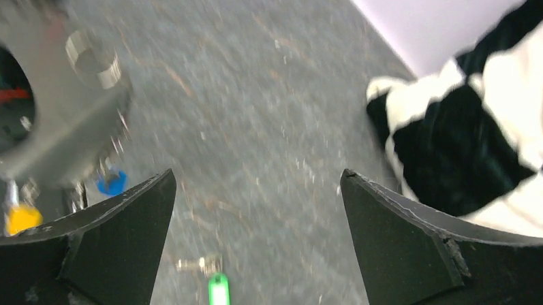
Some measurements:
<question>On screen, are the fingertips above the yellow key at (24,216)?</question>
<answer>Yes.</answer>
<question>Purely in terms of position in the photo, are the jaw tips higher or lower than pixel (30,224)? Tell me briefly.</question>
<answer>In the photo, the jaw tips appear higher than pixel (30,224).</answer>
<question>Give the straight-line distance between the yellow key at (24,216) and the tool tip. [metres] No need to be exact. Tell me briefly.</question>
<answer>0.30 metres away.</answer>
